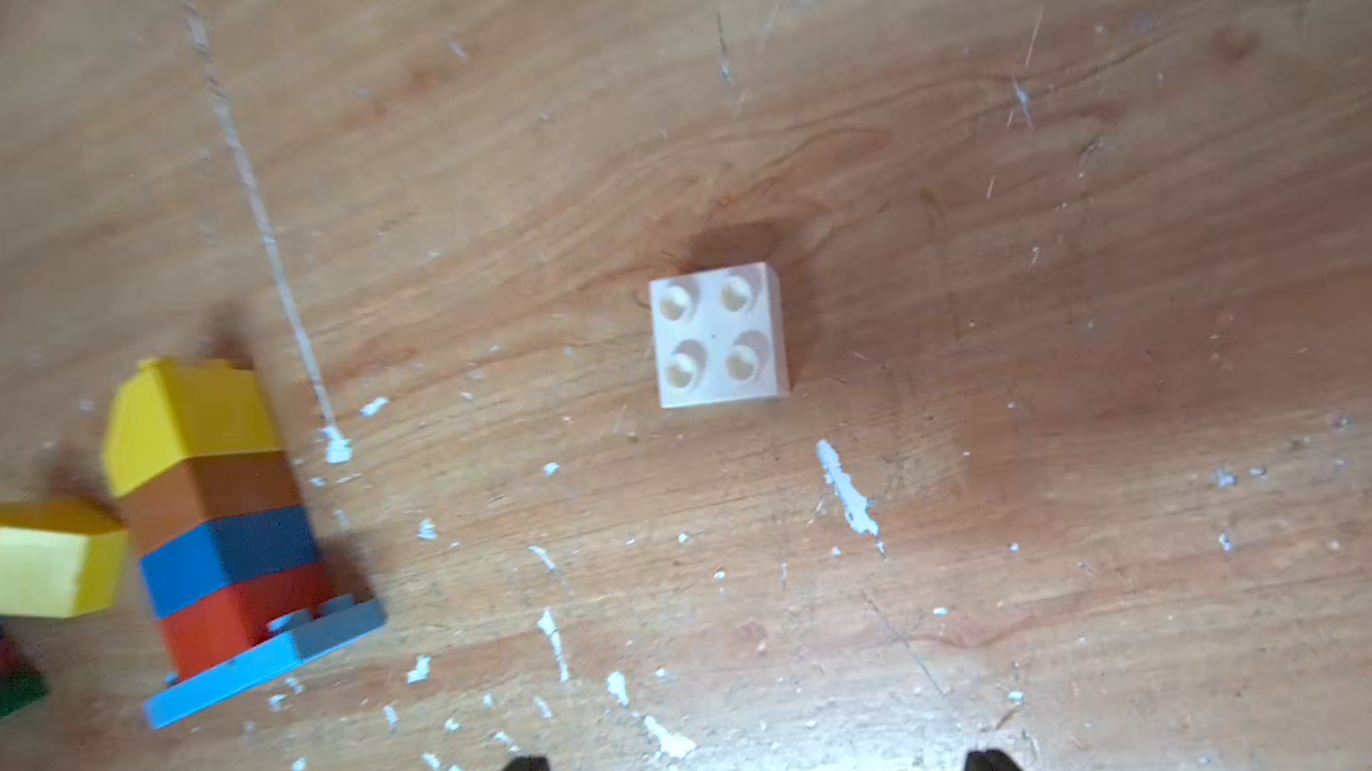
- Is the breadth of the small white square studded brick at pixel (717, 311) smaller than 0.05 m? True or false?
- True.
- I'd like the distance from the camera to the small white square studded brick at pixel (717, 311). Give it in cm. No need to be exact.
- 16 cm.
